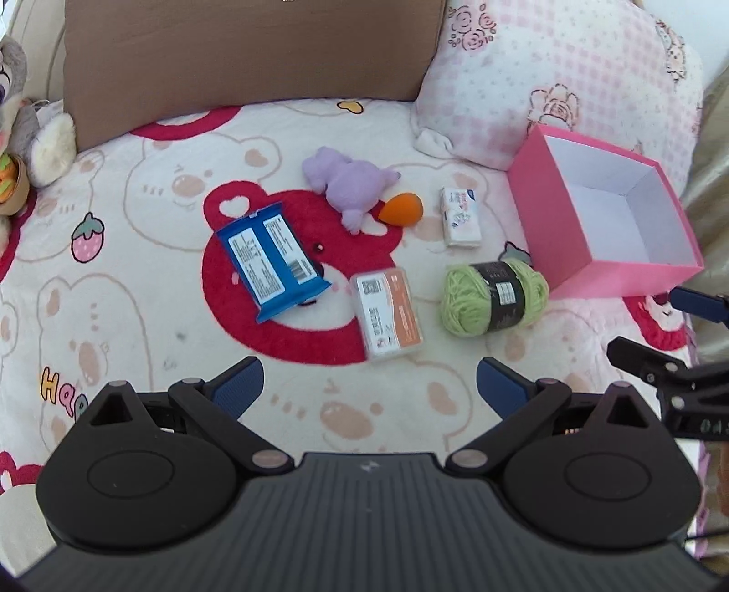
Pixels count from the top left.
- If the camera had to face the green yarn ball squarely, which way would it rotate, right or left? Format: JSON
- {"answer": "right"}
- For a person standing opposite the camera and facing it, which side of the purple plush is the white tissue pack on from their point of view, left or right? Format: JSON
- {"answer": "left"}
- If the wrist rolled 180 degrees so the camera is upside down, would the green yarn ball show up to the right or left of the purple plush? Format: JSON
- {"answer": "left"}
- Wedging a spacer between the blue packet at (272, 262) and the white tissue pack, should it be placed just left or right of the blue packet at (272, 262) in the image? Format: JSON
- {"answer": "right"}
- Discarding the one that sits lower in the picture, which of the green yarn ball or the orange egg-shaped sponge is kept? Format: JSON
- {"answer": "the orange egg-shaped sponge"}
